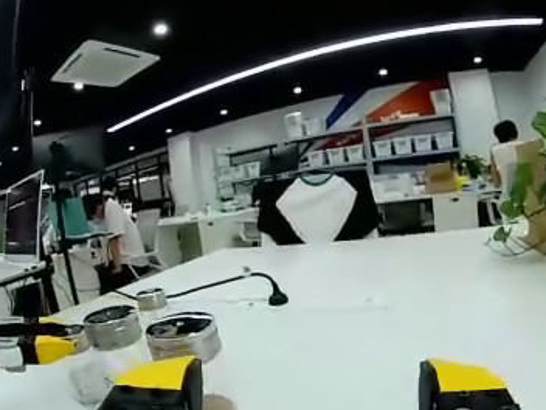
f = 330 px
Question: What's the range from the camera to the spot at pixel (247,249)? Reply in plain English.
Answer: About 126 centimetres from the camera.

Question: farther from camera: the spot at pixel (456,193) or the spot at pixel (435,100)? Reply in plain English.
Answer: The spot at pixel (435,100), it's more distant.

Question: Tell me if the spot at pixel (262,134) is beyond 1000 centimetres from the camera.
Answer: No.

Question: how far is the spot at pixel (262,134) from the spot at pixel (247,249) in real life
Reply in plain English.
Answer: Roughly 457 centimetres in a straight line.

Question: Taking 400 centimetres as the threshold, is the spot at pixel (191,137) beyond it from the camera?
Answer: Yes.

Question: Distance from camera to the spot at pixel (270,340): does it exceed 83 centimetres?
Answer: No.

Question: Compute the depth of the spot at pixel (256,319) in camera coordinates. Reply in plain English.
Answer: I'd say 53 centimetres.

